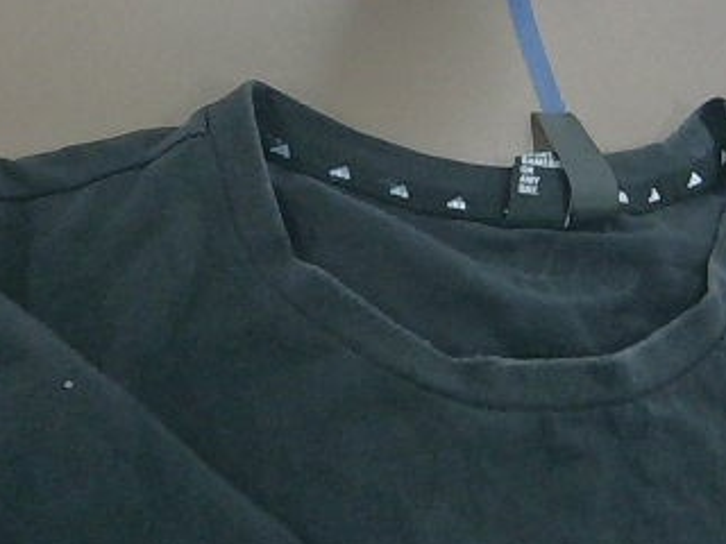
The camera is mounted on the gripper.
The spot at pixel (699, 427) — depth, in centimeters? Roughly 33.3 centimeters
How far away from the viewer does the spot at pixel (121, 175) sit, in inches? Roughly 12.7 inches
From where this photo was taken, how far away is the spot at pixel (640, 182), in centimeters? Roughly 37.7 centimeters
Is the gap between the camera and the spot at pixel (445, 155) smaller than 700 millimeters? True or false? True
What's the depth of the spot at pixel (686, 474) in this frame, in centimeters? Roughly 32.4 centimeters
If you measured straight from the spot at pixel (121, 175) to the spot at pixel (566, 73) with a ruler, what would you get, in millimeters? Roughly 177 millimeters
